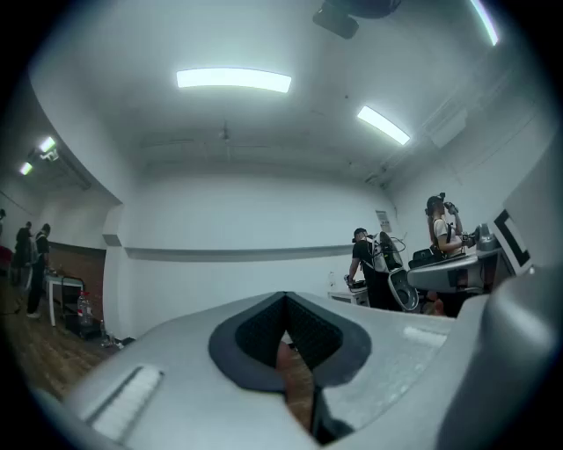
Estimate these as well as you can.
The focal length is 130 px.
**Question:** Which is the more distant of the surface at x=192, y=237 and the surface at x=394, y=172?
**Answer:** The surface at x=394, y=172.

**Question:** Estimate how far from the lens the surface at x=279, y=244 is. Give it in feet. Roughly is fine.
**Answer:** 6ft.

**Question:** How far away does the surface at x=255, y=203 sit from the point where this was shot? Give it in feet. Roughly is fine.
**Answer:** 6ft.

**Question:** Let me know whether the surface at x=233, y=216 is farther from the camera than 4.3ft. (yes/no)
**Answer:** Yes.

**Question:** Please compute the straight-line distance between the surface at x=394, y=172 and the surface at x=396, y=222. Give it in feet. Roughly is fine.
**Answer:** 4ft.

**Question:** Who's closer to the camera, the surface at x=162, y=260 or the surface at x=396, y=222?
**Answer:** The surface at x=162, y=260.

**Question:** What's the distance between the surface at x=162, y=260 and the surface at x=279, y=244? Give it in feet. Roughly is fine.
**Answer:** 5ft.

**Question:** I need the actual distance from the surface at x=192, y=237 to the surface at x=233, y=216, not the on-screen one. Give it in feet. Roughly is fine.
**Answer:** 2ft.

